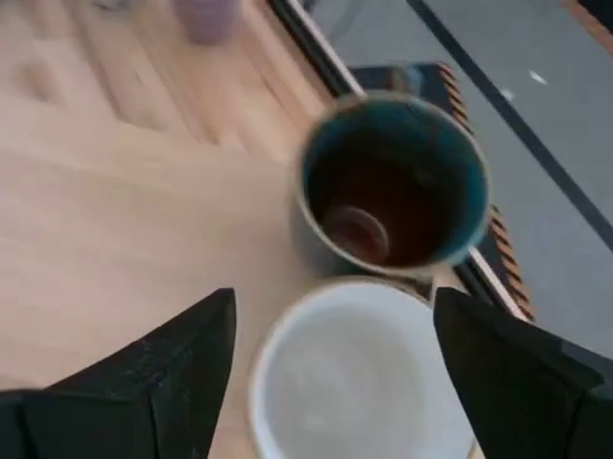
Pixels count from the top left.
| the dark mug lateral side relative to the gripper | right |
| the dark mug forward separation from the fingertips along the gripper's axis | 168 millimeters |
